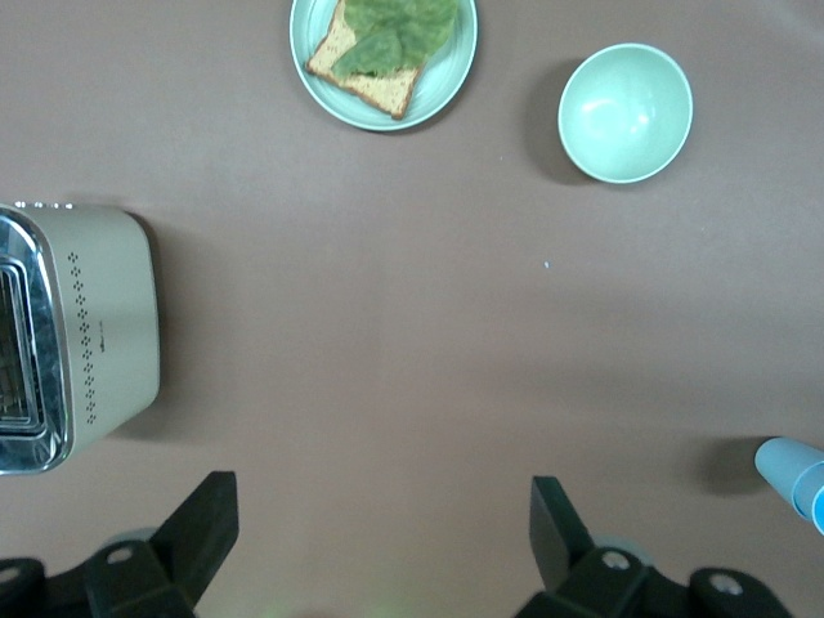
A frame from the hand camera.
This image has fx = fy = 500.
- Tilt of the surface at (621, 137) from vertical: 80°
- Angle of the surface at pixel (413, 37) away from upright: 81°
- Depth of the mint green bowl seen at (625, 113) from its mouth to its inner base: 3.8 cm
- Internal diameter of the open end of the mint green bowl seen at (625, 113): 12.4 cm
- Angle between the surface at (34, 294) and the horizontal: 9°
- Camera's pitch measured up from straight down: 10°
